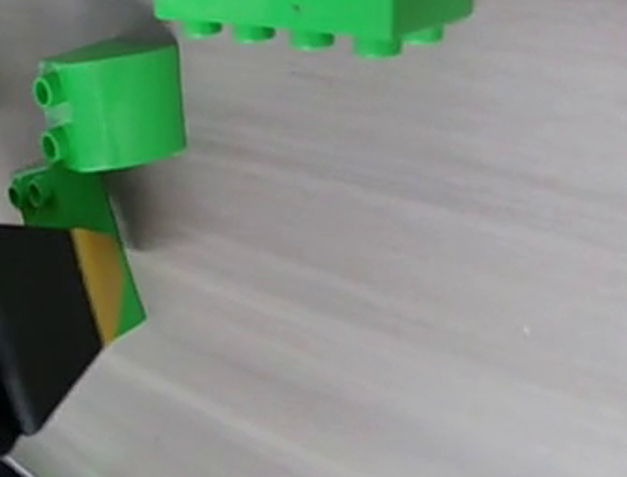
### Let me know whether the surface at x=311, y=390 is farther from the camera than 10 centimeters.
yep

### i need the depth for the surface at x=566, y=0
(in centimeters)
About 14.2 centimeters from the camera.

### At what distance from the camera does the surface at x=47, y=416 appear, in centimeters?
That's 21.2 centimeters.

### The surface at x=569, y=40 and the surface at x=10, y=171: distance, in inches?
Looks like 9.2 inches.

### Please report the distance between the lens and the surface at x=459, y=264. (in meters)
Estimated at 0.181 meters.

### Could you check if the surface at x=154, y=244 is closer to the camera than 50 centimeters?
yep

